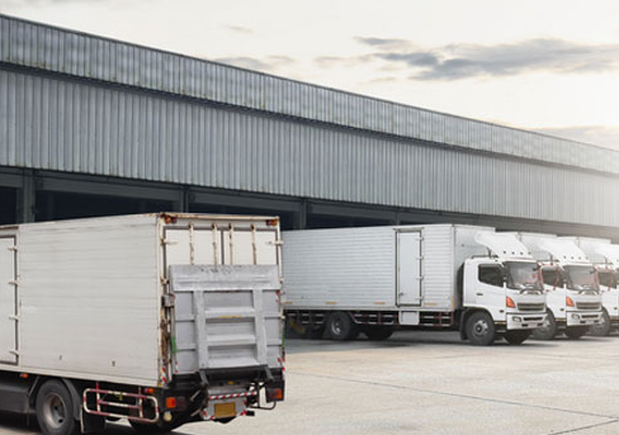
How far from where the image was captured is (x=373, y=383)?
16.7 metres

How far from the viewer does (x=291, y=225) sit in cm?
4232

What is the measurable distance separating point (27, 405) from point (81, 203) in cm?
3287

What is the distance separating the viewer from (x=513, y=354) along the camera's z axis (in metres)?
23.9

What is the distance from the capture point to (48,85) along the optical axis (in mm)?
26927

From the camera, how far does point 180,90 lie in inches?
1186

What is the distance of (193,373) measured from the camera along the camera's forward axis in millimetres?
10000

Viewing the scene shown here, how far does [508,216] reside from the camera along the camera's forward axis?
43.3m

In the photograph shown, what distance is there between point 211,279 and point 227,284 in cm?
24

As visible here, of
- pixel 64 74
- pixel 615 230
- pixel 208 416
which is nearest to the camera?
pixel 208 416

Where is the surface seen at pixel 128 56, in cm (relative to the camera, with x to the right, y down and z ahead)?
(-563, -501, 2875)

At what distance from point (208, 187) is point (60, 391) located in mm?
20898

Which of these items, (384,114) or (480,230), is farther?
(384,114)

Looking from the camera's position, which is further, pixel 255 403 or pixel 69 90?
pixel 69 90

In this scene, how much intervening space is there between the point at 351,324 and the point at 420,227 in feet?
13.1

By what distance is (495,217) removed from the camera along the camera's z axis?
45.3 m

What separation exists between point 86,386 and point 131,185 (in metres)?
20.8

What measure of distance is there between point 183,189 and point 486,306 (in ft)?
37.0

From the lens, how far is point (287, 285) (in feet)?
105

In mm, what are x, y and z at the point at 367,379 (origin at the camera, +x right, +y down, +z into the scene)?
(1096, 3084, 17441)

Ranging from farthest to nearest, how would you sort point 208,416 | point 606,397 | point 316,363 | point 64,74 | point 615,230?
point 615,230
point 64,74
point 316,363
point 606,397
point 208,416

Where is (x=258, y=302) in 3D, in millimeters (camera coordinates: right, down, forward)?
(-599, 990, 10693)

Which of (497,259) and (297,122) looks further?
(297,122)
